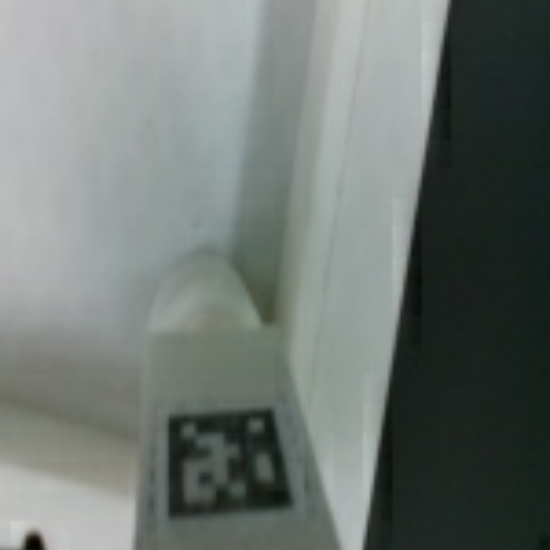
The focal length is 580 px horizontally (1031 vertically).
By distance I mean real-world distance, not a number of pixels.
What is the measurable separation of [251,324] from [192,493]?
2.15 inches

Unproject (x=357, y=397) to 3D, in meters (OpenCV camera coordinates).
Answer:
(0.022, 0.018, 0.153)

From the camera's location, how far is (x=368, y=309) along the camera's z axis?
151 millimetres

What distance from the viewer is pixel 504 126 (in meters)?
0.185

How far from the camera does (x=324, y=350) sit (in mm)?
150

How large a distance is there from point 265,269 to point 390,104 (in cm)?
4.6

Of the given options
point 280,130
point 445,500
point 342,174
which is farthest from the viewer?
point 445,500

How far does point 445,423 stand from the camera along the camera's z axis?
0.624 ft

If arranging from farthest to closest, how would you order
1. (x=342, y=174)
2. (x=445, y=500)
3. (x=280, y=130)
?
(x=445, y=500), (x=280, y=130), (x=342, y=174)

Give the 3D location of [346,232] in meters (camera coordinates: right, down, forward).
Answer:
(0.018, -0.006, 0.148)

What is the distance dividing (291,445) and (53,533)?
7.1 cm

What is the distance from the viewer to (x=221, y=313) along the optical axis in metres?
0.141

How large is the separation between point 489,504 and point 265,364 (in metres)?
0.109

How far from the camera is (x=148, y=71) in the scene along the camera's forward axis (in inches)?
6.28

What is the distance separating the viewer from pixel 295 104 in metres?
0.168

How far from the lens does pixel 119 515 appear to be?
143 millimetres

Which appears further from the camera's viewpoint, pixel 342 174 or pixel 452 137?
pixel 452 137

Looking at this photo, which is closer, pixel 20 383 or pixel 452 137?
pixel 20 383

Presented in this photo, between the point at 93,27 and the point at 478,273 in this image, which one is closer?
the point at 93,27

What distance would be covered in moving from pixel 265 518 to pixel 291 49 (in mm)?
97

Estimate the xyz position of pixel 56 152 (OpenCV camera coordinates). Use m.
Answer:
(-0.060, -0.019, 0.157)

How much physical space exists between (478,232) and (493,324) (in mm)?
18

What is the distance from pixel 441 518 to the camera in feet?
0.633
